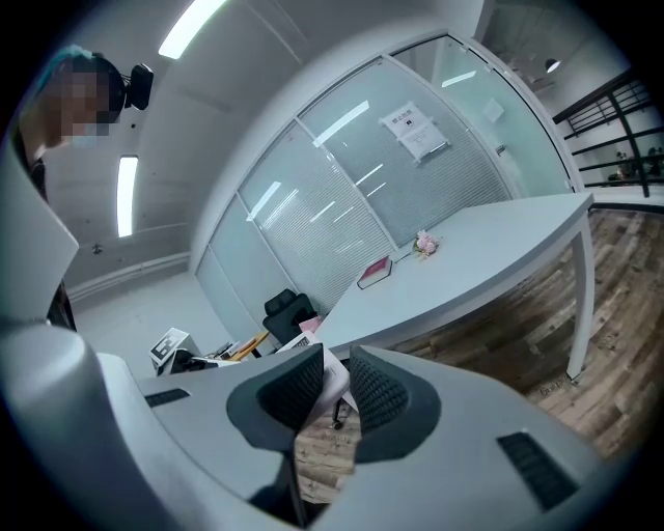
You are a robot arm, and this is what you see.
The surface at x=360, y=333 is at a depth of 0.42 meters.
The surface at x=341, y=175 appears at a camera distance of 1.28 meters.
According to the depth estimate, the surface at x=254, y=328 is 2.27 meters from the camera.
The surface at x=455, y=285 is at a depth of 0.32 meters.
